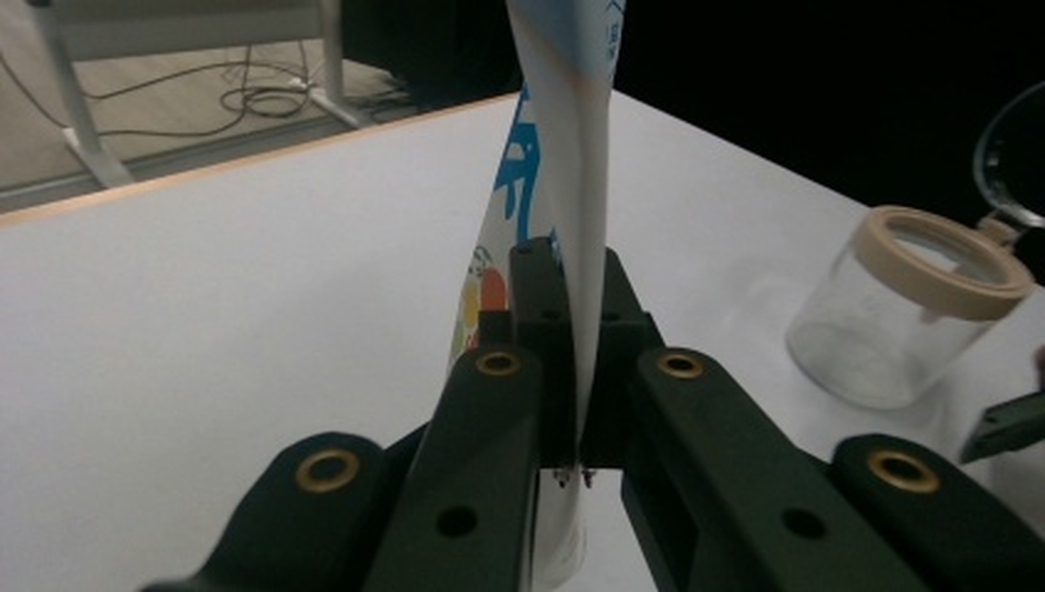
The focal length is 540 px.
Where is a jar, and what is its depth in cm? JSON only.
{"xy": [895, 314], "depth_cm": 27.3}
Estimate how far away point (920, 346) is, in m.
0.274
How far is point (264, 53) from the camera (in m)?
2.233
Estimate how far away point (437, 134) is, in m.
0.481
